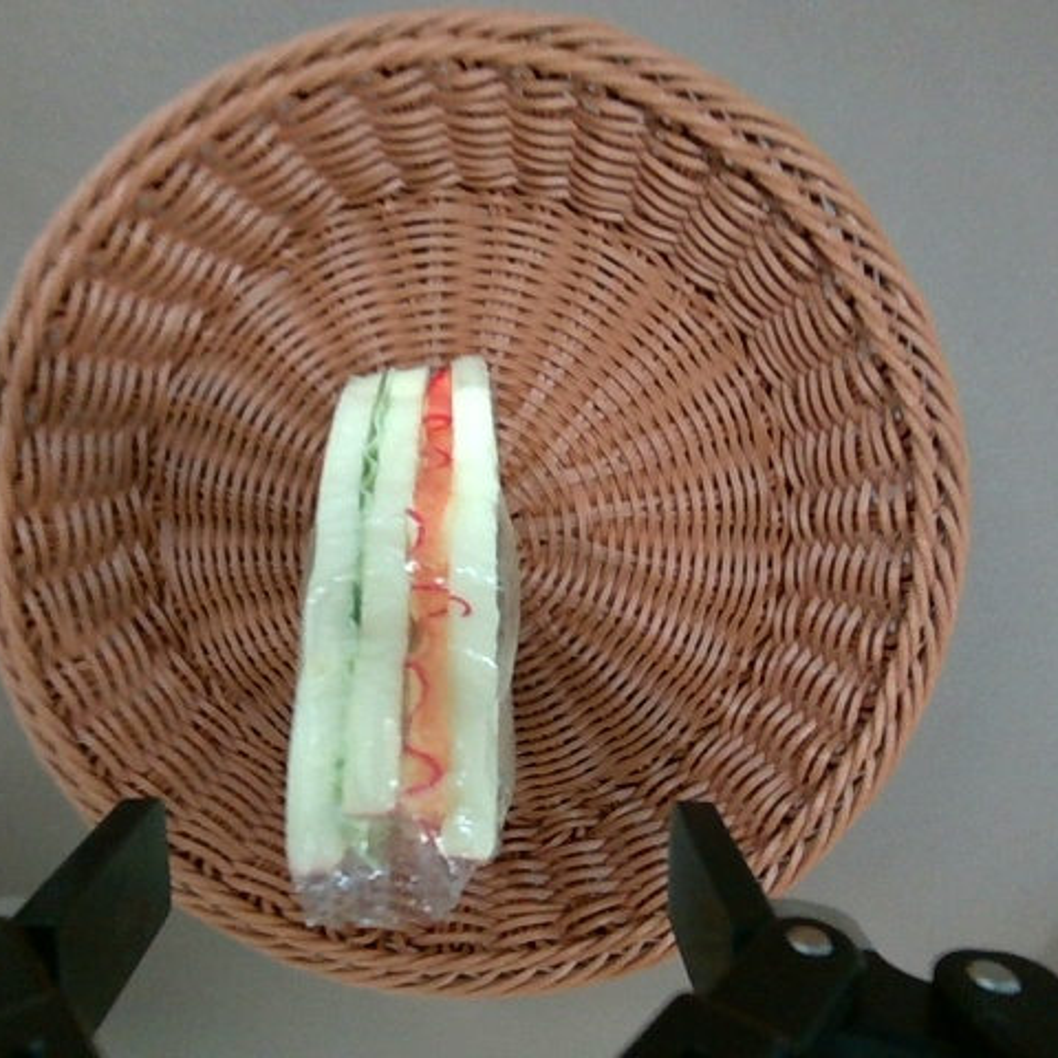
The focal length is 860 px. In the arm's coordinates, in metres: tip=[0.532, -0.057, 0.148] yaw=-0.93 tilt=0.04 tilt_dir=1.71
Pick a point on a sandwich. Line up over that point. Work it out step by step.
Sandwich: pixel (404, 640)
Spot straight below the gripper: (439, 751)
Offset right in the picture: about -0.009 m
Offset up in the picture: about 0.022 m
Picture right, in the arm's axes = (cos(yaw), sin(yaw)) = (cos(-0.93), sin(-0.93)) = (0.598, -0.802)
Picture up, in the arm's axes = (-sin(yaw), cos(yaw)) = (0.802, 0.598)
Move = offset right * picture right + offset up * picture up = -0.009 * (0.598, -0.802) + 0.022 * (0.802, 0.598) = (0.012, 0.020) m
Target = tip + move = (0.532, -0.057) + (0.012, 0.020) = (0.544, -0.037) m
Length of the move = sqrt(0.012^2 + 0.020^2) = 0.023 m
Already lined up (within 0.02 m)? 0.023 >= 0.02, so no
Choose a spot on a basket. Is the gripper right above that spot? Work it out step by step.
Basket: pixel (728, 441)
Spot straight below the gripper: (439, 751)
Offset right in the picture: about 0.088 m
Offset up in the picture: about 0.066 m
Picture right, in the arm's axes = (cos(yaw), sin(yaw)) = (cos(-0.93), sin(-0.93)) = (0.598, -0.802)
Picture up, in the arm's axes = (-sin(yaw), cos(yaw)) = (0.802, 0.598)
Move = offset right * picture right + offset up * picture up = 0.088 * (0.598, -0.802) + 0.066 * (0.802, 0.598) = (0.106, -0.031) m
Target = tip + move = (0.532, -0.057) + (0.106, -0.031) = (0.638, -0.088) m
Length of the move = sqrt(0.106^2 + (-0.031)^2) = 0.110 m
Lined up (within 0.02 m)? 0.110 >= 0.02, so no
